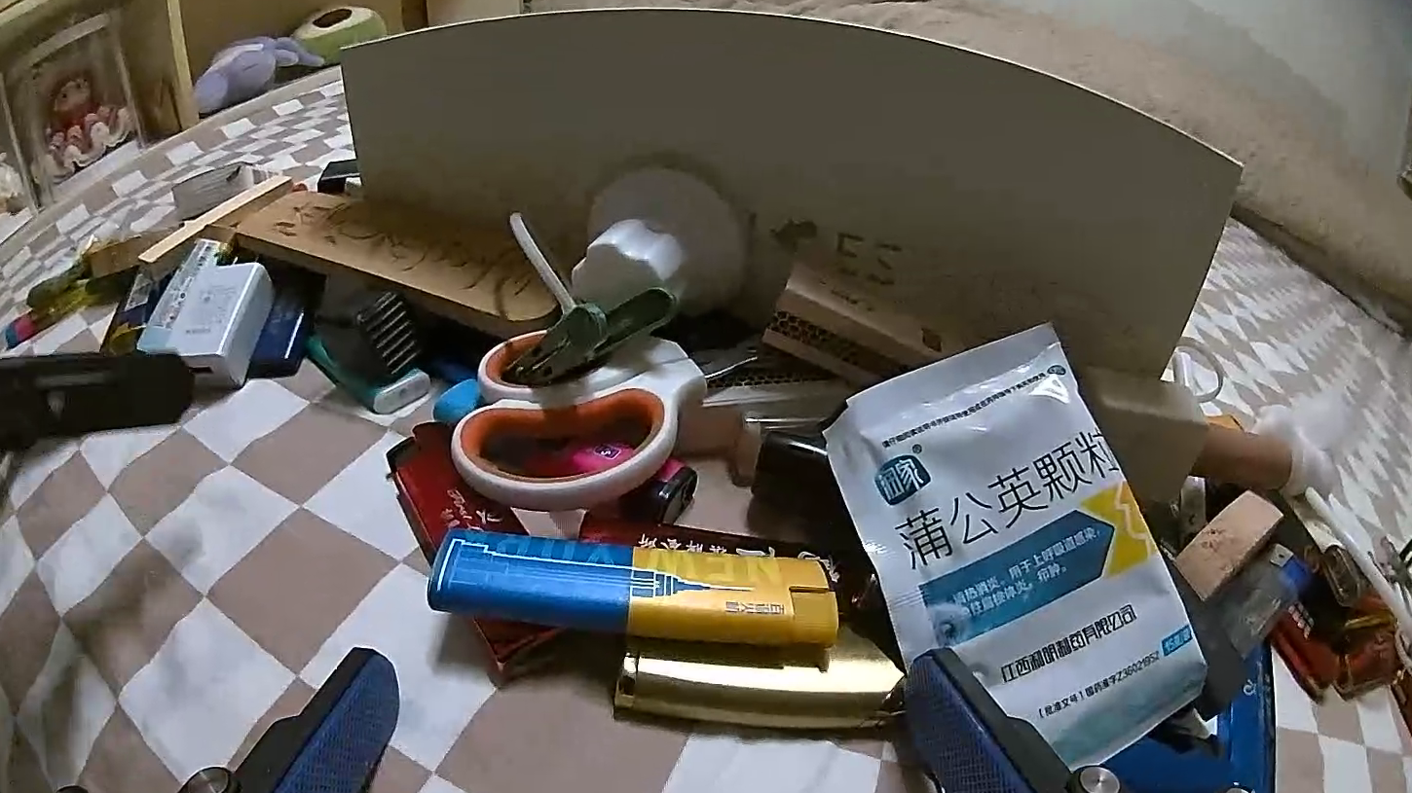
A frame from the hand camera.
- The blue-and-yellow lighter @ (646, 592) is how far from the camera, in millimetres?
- Somewhere near 110 mm.
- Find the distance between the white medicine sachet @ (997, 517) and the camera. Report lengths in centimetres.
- It's roughly 11.3 cm from the lens.
